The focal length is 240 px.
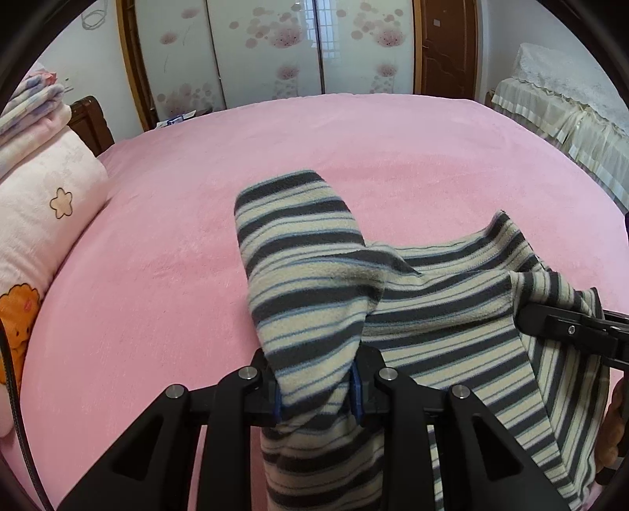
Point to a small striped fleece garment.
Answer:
(433,299)

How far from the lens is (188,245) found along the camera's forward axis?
27.3 cm

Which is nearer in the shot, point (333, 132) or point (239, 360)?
point (239, 360)

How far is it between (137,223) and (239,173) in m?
0.201

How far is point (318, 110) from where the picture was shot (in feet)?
2.268

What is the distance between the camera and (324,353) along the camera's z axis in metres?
0.087

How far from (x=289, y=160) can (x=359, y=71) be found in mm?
1511

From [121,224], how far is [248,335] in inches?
13.80

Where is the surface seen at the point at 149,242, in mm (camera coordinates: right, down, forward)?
(-233, -31, 286)

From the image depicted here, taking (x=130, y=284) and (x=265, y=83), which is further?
(x=265, y=83)

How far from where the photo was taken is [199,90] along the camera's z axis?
1364mm

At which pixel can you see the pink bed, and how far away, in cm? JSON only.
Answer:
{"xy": [275, 157], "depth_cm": 42.8}

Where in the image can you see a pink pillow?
(43, 212)

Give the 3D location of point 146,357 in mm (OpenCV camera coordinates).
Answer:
(-155, 87, 172)

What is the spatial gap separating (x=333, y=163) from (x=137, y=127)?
6.075 feet

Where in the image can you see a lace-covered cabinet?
[562,102]

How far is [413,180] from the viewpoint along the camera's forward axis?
340mm

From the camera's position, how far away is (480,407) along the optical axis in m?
0.055

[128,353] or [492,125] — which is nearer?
[128,353]

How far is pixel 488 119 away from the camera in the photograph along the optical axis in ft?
2.194

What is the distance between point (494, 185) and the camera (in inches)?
13.01
